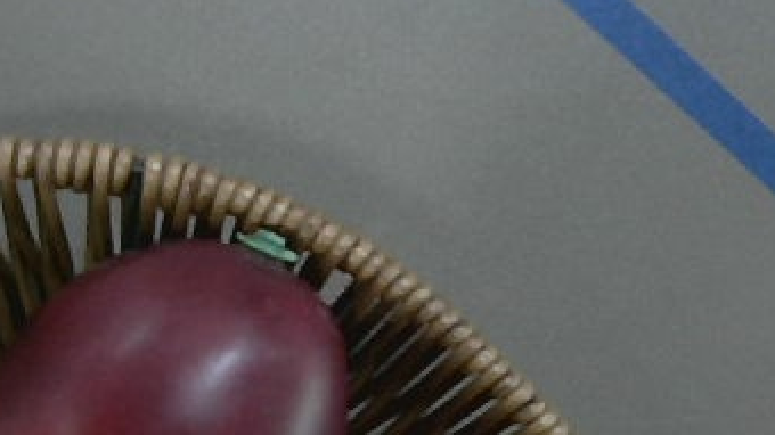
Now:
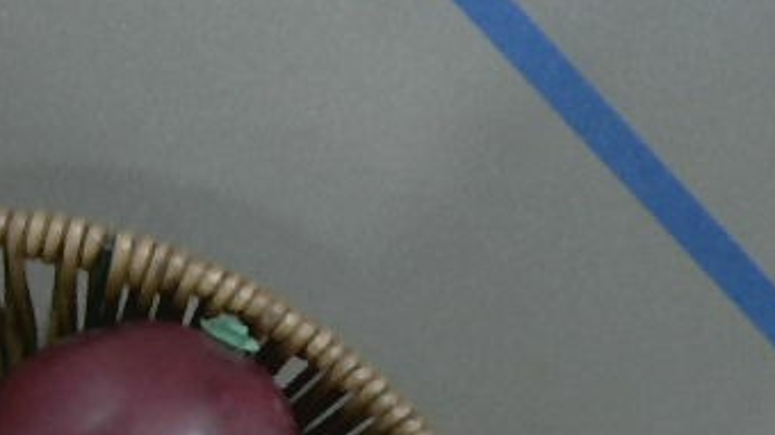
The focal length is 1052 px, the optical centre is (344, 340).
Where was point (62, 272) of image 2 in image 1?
[95, 199]
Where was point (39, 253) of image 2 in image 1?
[70, 182]
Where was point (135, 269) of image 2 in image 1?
[167, 190]
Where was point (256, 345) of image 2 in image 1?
[296, 256]
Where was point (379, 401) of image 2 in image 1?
[427, 309]
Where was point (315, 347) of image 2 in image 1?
[357, 257]
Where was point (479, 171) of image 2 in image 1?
[510, 87]
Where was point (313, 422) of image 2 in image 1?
[362, 339]
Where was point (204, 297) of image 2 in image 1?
[239, 214]
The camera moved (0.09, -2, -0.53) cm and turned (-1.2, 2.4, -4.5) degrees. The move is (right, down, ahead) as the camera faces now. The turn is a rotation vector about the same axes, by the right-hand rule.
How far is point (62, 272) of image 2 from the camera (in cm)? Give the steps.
Same point in image 1: (95, 199)
Lens distortion: small
With the camera's turn undone = (95, 199) rotated by (1.2, -2.4, 4.5) degrees = (60, 154)
Disparity in y = 154 - 272 = -118 px
Pixels from centre = 154 - 340 = -186 px
Depth = (focal length * move down - pixels from centre * move ahead) / disparity = (1052 * (-2) - (-186) * (-0.53)) / (-118) = (-2104 - 98.58) / (-118) = -2202.58 / (-118) = 18.7 cm
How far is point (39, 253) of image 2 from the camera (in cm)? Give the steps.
Same point in image 1: (70, 182)
Lens distortion: small
With the camera's turn undone = (70, 182) rotated by (1.2, -2.4, 4.5) degrees = (36, 134)
Disparity in y = 134 - 253 = -119 px
Pixels from centre = 134 - 340 = -206 px
Depth = (focal length * move down - pixels from centre * move ahead) / disparity = (1052 * (-2) - (-206) * (-0.53)) / (-119) = (-2104 - 109.18) / (-119) = -2213.18 / (-119) = 18.6 cm
